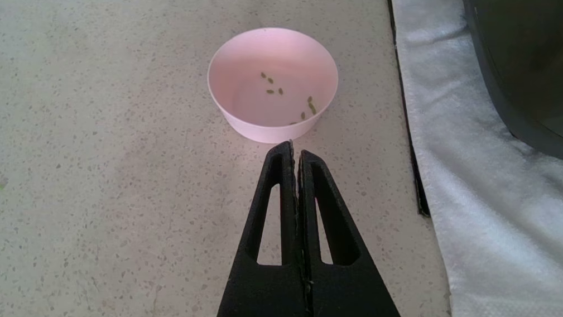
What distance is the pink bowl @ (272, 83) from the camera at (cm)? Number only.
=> 37.6
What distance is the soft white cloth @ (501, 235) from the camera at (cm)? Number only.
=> 30.3
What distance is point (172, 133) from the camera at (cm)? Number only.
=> 34.0
